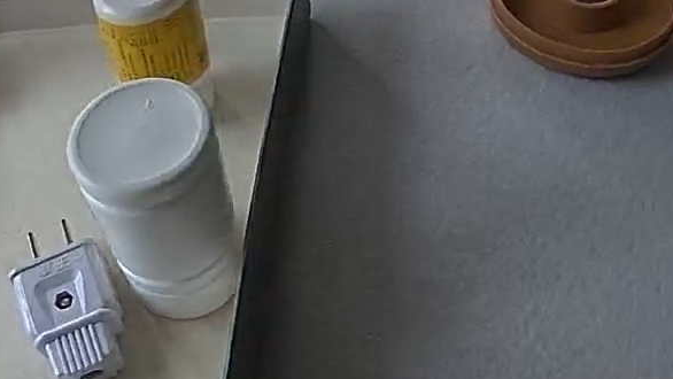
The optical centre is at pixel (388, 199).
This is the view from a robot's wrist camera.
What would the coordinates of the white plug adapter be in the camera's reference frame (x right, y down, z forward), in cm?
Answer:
[-9.4, 2.9, 19.9]
